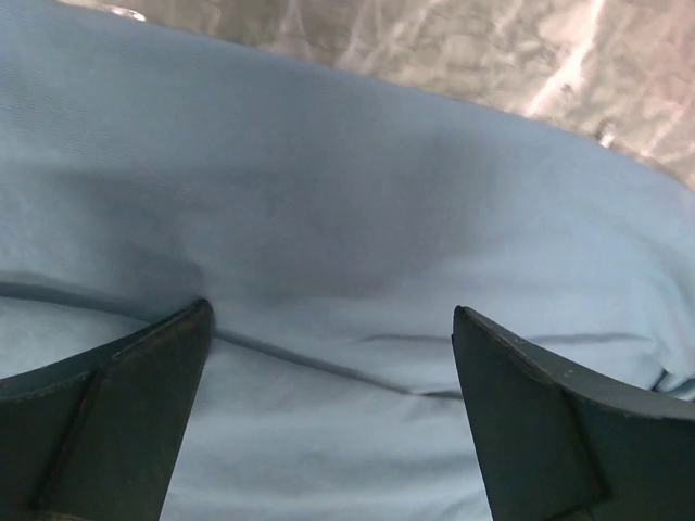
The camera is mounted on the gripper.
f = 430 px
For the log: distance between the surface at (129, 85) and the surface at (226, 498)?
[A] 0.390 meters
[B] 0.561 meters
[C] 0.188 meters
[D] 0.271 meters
C
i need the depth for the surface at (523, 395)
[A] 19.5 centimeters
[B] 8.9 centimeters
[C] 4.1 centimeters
B
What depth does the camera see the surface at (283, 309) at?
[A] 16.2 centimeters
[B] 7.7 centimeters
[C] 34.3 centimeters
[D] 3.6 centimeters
A
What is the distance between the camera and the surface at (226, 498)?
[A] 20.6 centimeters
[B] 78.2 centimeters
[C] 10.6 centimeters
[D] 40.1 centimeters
A
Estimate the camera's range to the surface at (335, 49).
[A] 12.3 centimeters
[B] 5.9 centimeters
A
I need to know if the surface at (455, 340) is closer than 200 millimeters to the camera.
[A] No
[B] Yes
B
